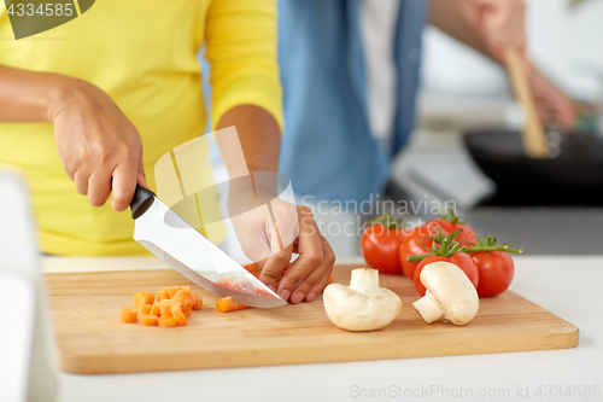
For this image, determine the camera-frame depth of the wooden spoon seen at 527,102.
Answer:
51.0 inches
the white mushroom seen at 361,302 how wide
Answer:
2.2 inches
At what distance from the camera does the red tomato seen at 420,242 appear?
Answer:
29.8 inches
